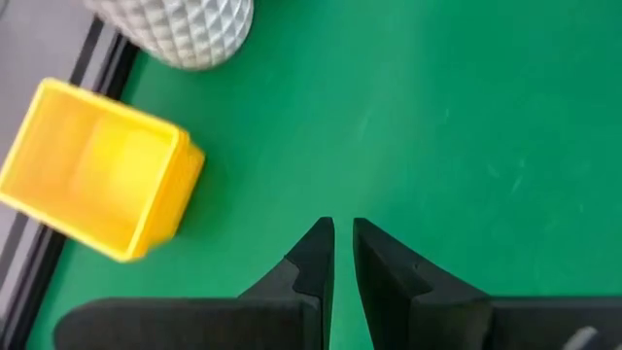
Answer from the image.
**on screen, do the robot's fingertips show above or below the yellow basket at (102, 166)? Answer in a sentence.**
In the picture, the robot's fingertips are below the yellow basket at (102, 166).

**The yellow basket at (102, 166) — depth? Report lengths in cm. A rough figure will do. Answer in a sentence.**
The camera's distance to the yellow basket at (102, 166) comes out to 33 cm.

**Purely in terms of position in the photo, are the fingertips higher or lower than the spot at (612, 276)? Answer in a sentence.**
In the photo, the fingertips appear higher than the spot at (612, 276).

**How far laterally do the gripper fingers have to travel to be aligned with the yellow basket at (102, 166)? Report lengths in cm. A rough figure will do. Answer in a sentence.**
To line the gripper up with the yellow basket at (102, 166), it needs to move 23 cm to the left.

